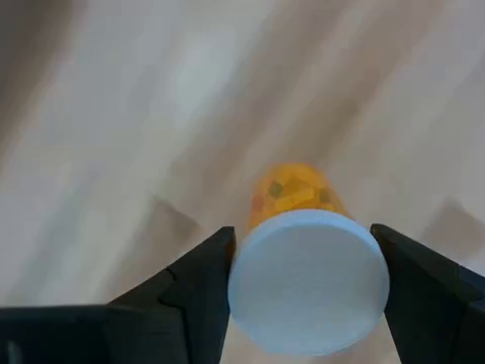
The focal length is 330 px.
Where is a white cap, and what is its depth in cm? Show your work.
Pixel: (310, 281)
Edge pixels: (229, 282), (388, 282)
Size in pixels = 388 − 229 = 159 px
True size ≈ 4.2 cm
Depth = focal length × true size / size in pixels = 330 × 4.2 / 159 = 8.7 cm
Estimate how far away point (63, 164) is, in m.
0.214
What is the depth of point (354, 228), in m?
0.082
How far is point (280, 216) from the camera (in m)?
0.085
